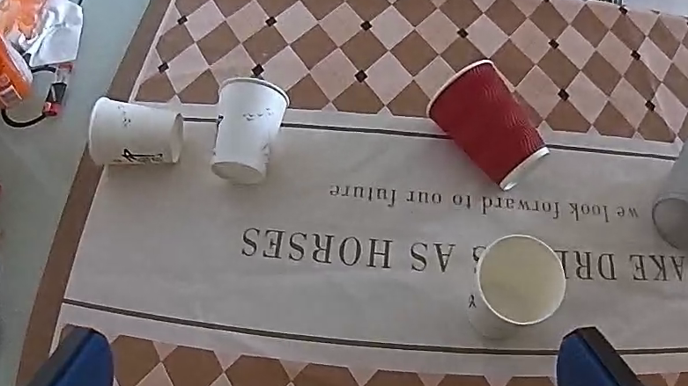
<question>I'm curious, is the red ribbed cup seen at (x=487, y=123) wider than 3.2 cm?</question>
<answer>yes</answer>
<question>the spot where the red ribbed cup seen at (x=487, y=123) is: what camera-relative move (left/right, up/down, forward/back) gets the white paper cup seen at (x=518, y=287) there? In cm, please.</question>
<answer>left 1.5, up 14.9 and forward 5.3</answer>
